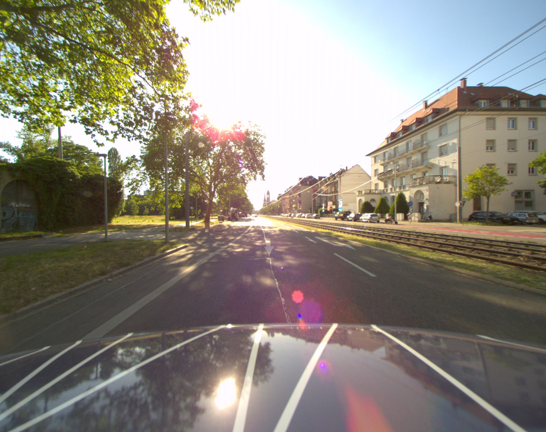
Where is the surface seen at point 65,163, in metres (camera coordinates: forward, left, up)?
(17.20, 17.30, 4.38)

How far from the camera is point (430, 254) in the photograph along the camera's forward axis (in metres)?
8.79

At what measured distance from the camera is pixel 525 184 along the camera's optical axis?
34.4 m

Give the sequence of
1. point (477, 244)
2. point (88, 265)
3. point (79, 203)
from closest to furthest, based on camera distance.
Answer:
1. point (88, 265)
2. point (477, 244)
3. point (79, 203)

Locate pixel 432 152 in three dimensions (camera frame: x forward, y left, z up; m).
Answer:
(37.83, -26.39, 10.48)

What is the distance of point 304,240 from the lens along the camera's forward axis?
518 inches

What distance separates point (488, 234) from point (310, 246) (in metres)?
14.5

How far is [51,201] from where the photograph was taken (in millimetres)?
16776

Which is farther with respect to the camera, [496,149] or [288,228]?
[496,149]

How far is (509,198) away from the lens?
34155 millimetres

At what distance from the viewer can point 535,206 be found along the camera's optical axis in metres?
34.5

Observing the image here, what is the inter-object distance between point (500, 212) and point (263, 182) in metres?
35.5

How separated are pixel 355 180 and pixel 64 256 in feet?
261

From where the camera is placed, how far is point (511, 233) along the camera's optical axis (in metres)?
16.3

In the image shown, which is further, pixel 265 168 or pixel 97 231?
pixel 265 168

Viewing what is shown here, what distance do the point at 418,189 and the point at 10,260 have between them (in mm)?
43001

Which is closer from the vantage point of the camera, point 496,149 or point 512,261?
point 512,261

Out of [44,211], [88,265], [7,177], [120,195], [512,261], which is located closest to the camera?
[88,265]

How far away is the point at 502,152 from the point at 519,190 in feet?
20.4

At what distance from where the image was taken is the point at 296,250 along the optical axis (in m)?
9.93

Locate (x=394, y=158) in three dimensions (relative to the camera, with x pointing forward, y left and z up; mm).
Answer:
(46393, -24825, 11890)

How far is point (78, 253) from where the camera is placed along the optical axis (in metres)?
8.45

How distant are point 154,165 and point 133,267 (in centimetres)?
2161
